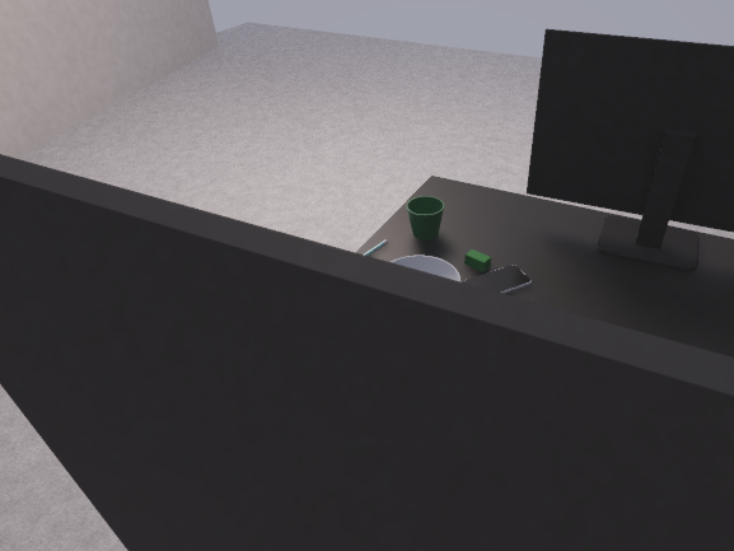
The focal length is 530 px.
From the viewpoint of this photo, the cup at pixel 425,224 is 123 centimetres away.
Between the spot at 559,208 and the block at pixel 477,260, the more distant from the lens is the spot at 559,208.
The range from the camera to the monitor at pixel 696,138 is 100 centimetres.
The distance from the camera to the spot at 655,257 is 112 centimetres.
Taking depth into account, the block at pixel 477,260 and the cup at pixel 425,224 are 16 centimetres apart.
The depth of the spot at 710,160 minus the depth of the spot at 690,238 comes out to -15 centimetres.
